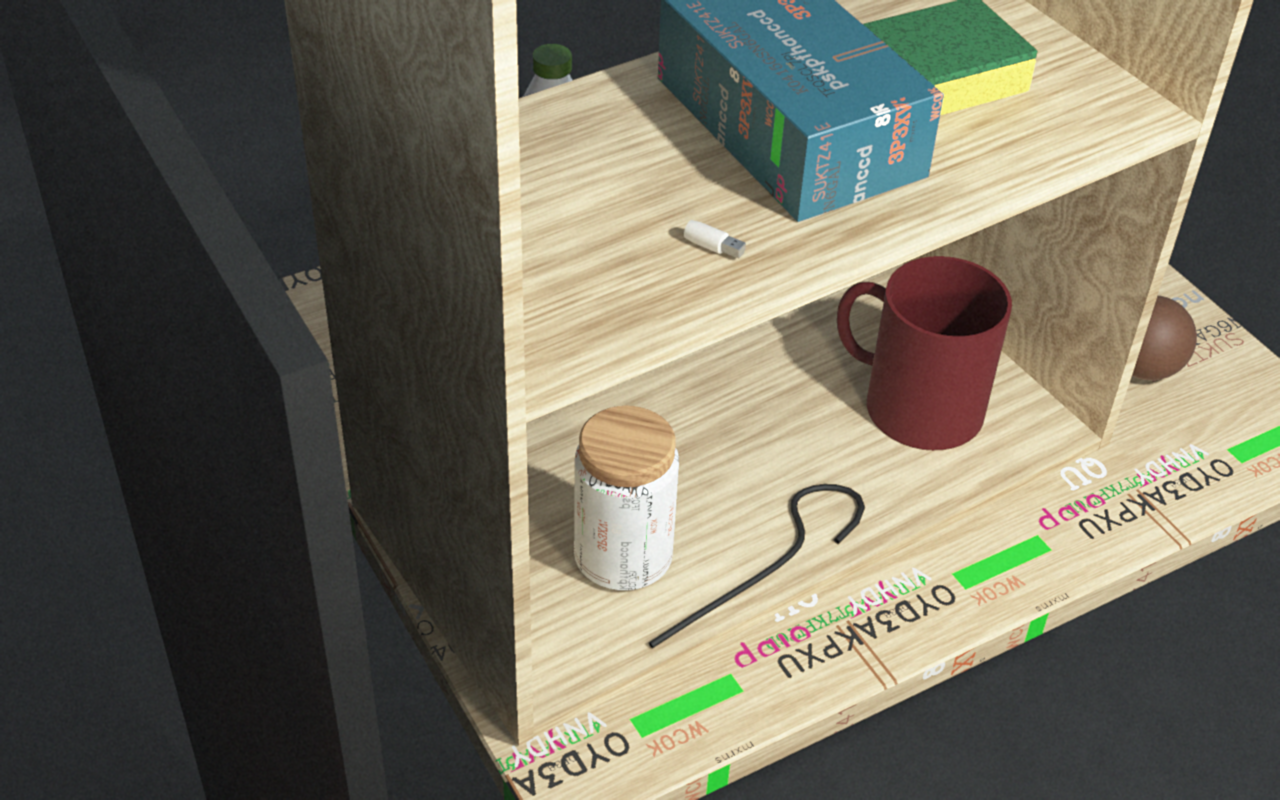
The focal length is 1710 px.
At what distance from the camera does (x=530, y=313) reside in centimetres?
93.5

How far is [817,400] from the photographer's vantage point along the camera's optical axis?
1.30 metres

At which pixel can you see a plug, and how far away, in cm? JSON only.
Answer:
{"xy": [714, 239], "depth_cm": 96.8}

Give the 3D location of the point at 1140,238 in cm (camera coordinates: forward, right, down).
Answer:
(116.8, 34.2, -11.0)

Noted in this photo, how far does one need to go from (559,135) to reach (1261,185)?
195.1 cm

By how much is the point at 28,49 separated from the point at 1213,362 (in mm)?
912

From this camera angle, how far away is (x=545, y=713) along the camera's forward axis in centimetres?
109.5

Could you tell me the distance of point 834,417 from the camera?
1292 mm

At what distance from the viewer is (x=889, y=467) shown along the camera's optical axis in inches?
49.49

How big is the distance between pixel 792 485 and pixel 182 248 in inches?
22.91

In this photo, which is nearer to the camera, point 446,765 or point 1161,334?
point 1161,334

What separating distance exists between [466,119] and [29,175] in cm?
204.7

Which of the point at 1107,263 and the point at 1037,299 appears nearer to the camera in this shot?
the point at 1107,263

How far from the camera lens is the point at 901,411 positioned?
4.114ft

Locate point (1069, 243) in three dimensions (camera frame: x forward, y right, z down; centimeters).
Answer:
(123.3, 31.0, -11.3)

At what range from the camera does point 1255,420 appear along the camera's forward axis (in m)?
1.32

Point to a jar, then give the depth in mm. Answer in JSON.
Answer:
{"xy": [625, 497], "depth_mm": 1094}

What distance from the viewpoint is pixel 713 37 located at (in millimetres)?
1023

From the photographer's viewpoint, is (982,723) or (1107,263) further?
(982,723)
